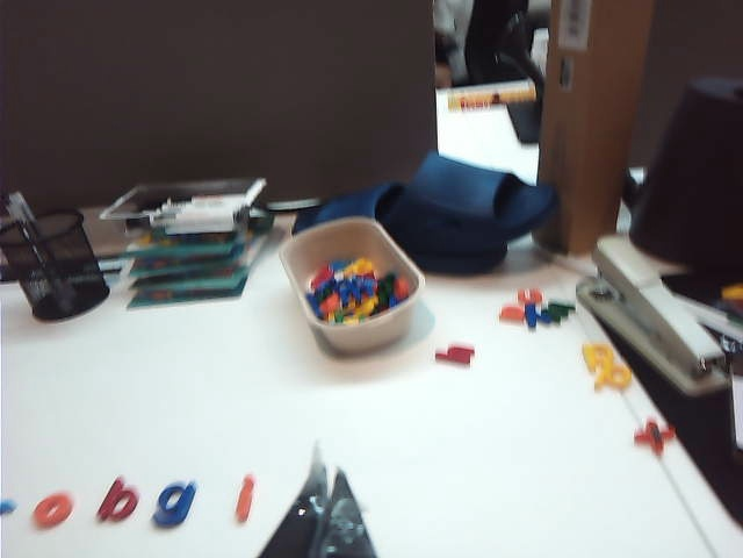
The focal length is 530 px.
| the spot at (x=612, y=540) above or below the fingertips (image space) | below |
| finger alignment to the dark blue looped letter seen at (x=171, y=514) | left: 13.2 cm; down: 23.6 cm |
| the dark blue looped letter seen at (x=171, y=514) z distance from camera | 35.2 cm |
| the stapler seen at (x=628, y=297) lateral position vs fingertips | right: 21.6 cm |
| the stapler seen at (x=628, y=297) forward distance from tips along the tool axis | 32.0 cm |
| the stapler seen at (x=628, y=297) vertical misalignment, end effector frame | down: 16.9 cm |
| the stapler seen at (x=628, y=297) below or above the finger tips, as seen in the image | above |
